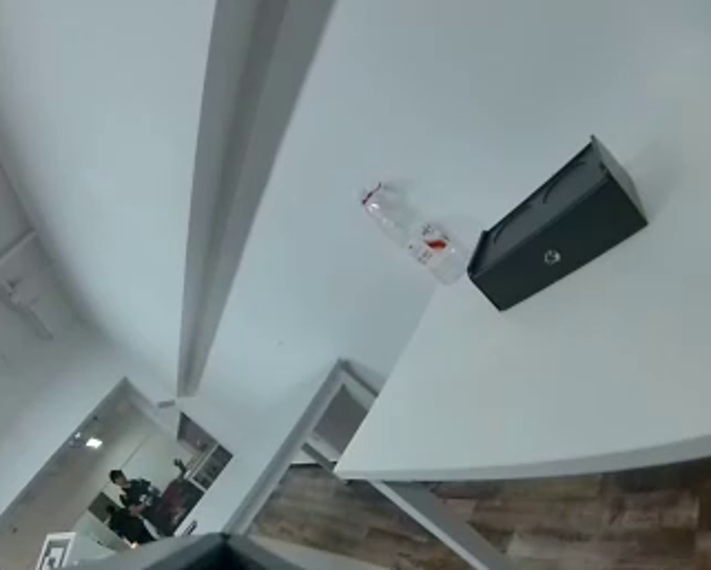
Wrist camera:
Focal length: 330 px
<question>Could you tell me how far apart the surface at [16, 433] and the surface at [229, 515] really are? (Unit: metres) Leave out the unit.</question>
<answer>3.16</answer>
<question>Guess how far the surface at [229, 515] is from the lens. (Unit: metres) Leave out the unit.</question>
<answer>0.84</answer>
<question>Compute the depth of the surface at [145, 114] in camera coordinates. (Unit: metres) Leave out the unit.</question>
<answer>0.80</answer>
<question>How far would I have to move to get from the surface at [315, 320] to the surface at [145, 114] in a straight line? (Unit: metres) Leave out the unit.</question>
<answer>0.91</answer>
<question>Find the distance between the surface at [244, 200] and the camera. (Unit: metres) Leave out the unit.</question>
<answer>1.09</answer>
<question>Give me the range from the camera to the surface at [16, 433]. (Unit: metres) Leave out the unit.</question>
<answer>1.92</answer>
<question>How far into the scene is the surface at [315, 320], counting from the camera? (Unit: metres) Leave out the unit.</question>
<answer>1.32</answer>
